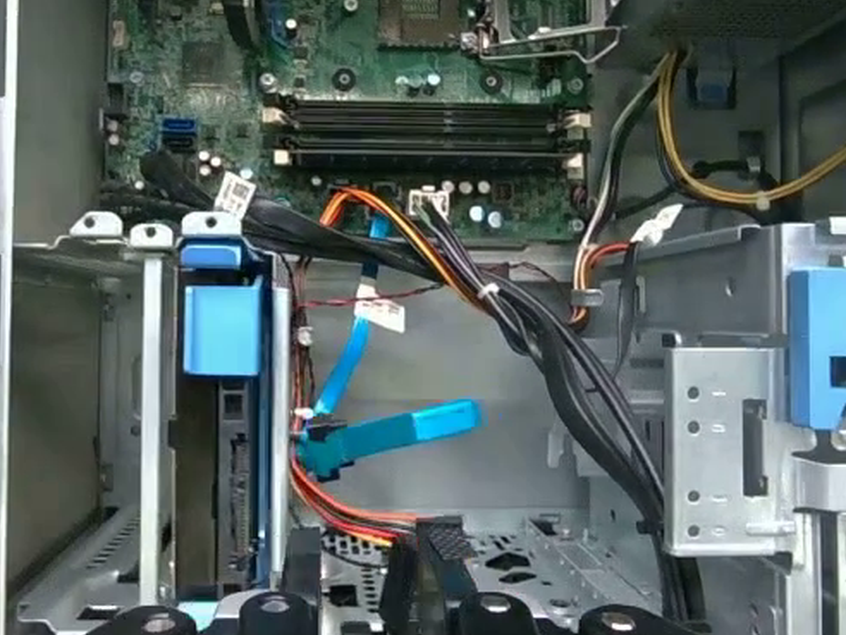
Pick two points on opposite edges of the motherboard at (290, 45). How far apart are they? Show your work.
True size ≈ 24.2 cm
Edge pixels: (110, 35), (589, 63)
Size in pixels = √((589 − 110)² + (63 − 35)²) = 480 px
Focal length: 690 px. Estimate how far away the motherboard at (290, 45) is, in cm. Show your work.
Depth = focal length × true size / size in pixels = 690 × 24.2 / 480 = 34.8 cm
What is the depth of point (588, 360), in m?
0.27
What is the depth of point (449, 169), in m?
0.33
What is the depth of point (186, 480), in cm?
20.4
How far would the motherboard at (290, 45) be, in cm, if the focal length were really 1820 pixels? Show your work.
Depth = focal length × true size / size in pixels = 1820 × 24.2 / 480 = 91.8 cm
